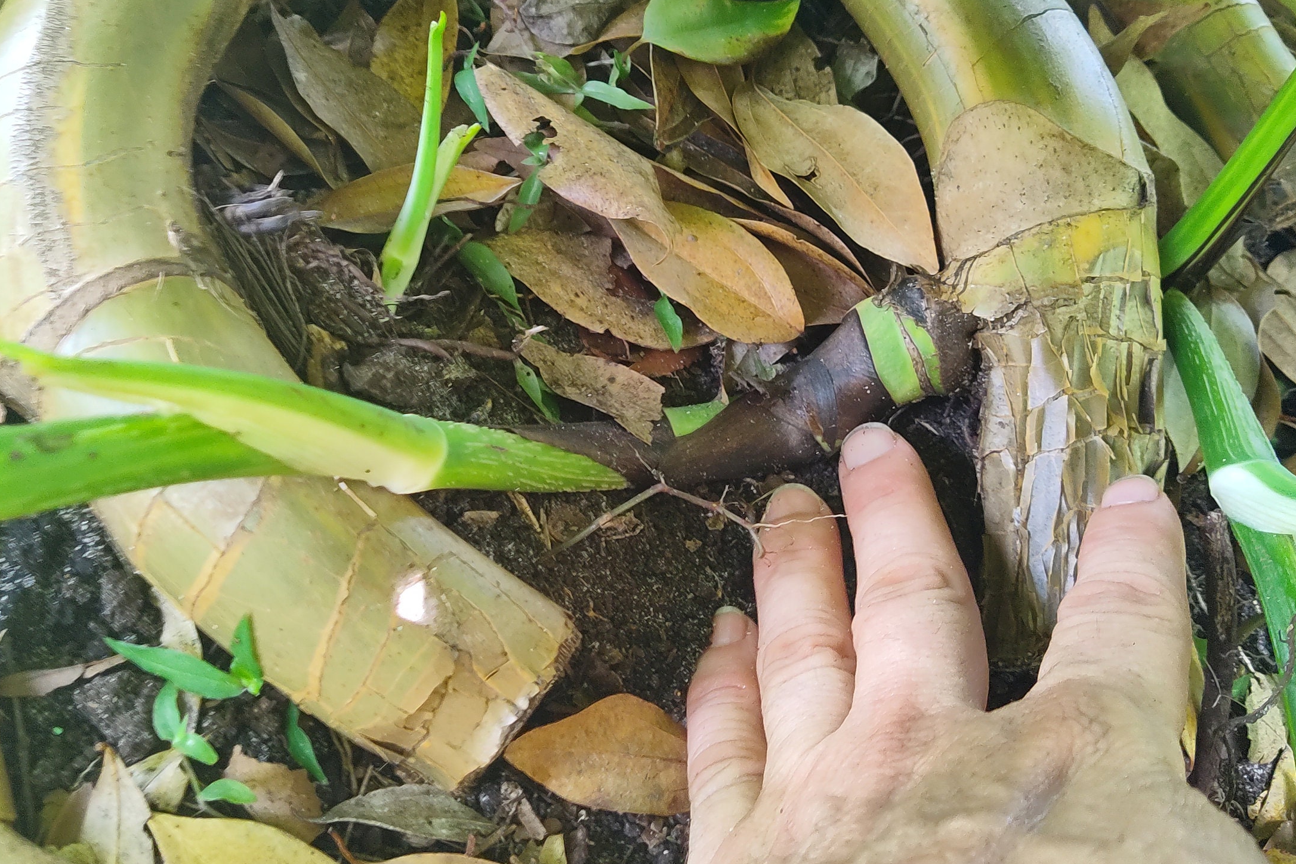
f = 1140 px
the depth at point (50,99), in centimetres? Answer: About 21.4 centimetres.
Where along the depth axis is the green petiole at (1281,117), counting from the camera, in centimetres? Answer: Roughly 24.4 centimetres.
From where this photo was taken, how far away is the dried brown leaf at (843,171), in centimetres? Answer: It's 26.5 centimetres away.
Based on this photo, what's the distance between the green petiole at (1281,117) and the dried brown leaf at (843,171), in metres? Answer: Looks like 0.093 metres.
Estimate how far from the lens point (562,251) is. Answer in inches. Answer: About 10.4 inches from the camera.
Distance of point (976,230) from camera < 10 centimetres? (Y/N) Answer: N.
